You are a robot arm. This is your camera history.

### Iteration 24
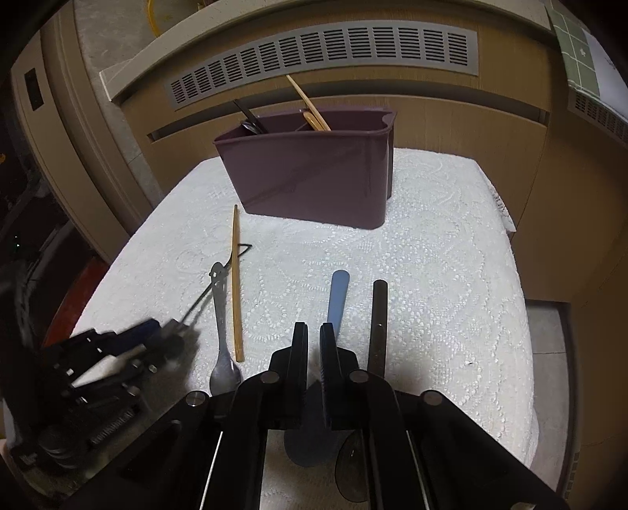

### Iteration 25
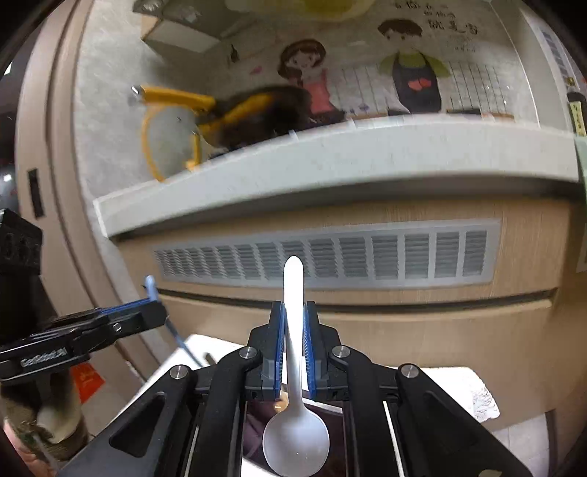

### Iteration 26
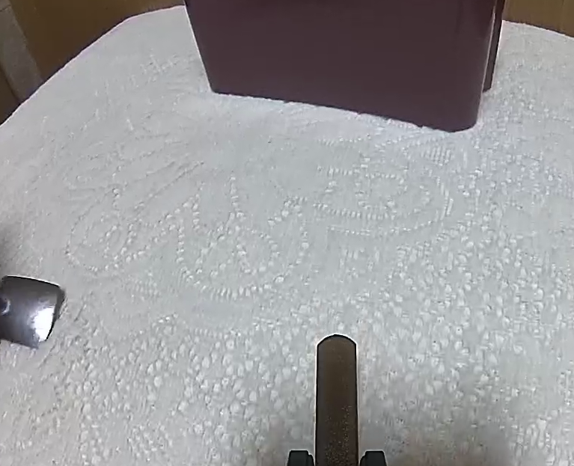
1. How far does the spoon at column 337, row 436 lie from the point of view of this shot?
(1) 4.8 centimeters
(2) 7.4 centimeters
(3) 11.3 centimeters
3
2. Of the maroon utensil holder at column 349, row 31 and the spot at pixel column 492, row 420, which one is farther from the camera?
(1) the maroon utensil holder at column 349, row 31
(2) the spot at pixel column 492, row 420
1
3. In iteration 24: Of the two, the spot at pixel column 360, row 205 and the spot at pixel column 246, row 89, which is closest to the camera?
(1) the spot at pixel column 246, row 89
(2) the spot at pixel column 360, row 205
2
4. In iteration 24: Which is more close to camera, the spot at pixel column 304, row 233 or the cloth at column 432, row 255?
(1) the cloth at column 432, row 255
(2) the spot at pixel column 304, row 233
1
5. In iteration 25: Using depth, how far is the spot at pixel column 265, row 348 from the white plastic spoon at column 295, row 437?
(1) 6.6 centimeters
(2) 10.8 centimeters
1
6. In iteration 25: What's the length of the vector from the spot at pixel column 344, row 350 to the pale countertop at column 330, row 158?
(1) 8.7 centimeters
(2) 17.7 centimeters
2
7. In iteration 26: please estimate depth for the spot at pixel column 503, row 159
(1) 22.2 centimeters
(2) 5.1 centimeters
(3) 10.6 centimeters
1
